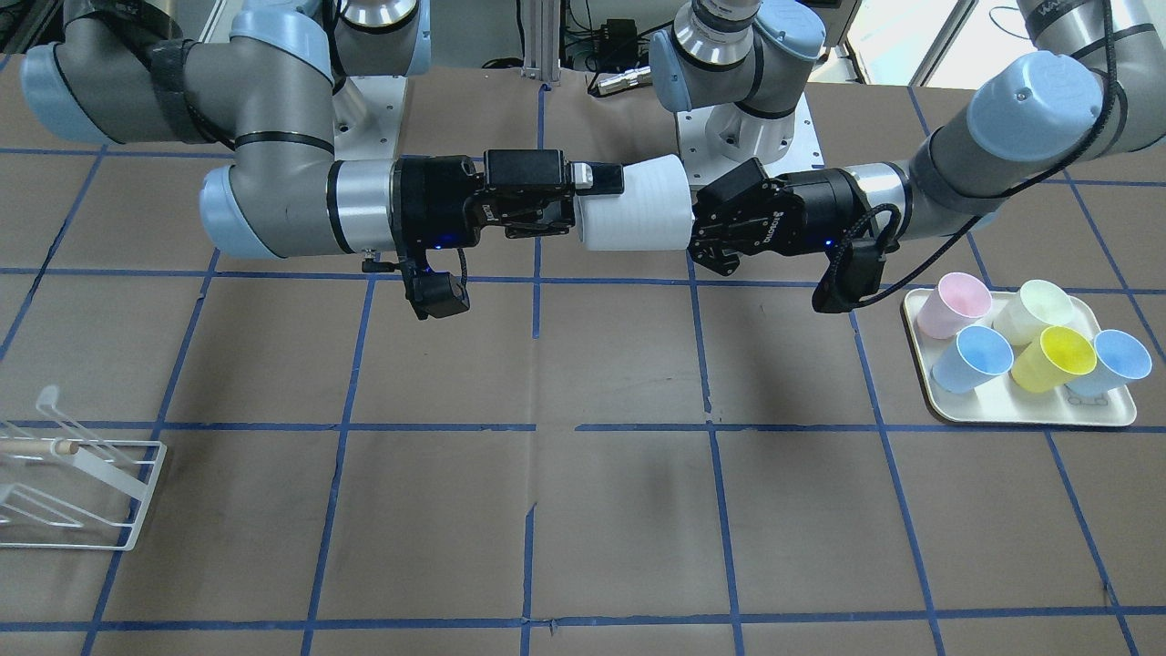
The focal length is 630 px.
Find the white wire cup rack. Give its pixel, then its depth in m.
(61, 488), 0.781 m
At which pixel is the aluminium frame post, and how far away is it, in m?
(540, 18), 1.090 m
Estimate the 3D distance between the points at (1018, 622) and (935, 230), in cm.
51.3
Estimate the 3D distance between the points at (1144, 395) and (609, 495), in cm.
78.7
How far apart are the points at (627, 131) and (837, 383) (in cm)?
56.2
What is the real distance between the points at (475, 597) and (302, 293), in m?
0.507
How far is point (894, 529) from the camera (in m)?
0.805
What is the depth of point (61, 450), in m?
0.634
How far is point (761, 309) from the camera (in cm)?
96.4
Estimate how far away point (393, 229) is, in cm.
50.7
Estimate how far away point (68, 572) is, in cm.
73.5
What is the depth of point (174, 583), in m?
0.735
